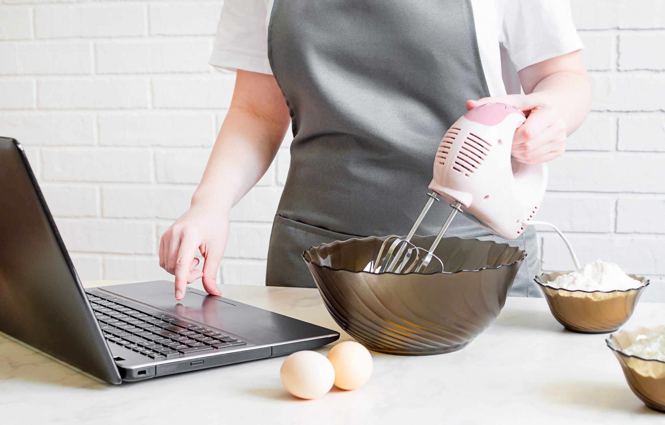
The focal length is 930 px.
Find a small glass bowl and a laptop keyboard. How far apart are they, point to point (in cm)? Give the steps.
Small glass bowl: pixel (590, 305), depth ~ 107.9 cm
Laptop keyboard: pixel (152, 329), depth ~ 105.8 cm
Offset across the image ~ 50.7 cm
Depth offset = 107.9 - 105.8 = 2.1 cm
Distance = sqrt(offset across the image**2 + depth offset**2) = sqrt(50.7**2 + 2.1**2) = 50.7 cm
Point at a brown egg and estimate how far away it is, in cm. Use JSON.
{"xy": [307, 374], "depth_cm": 89.0}
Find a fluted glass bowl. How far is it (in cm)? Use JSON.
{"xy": [414, 293], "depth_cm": 96.5}
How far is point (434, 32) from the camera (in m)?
1.410
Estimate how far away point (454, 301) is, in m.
0.972
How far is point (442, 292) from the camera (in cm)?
96.6
